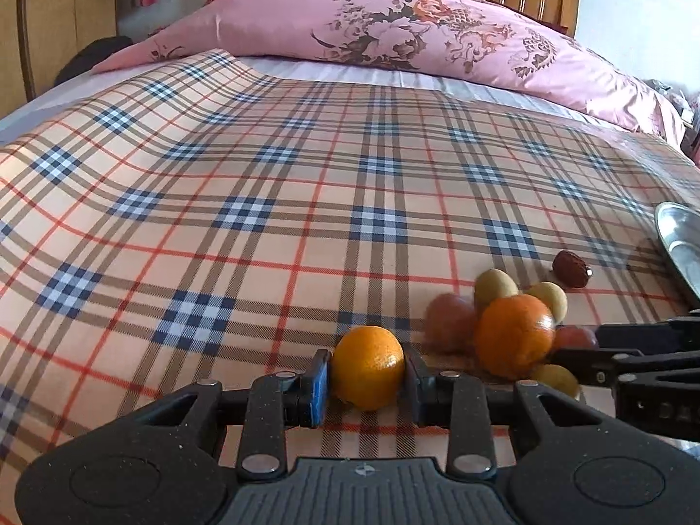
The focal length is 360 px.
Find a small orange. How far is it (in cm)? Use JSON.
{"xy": [368, 365], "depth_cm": 13.4}
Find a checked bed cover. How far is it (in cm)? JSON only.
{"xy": [233, 235], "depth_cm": 23.4}
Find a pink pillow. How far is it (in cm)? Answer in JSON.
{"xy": [436, 22], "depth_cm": 65.3}
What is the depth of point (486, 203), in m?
0.290
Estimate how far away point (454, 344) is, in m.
0.178
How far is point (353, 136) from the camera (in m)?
0.380
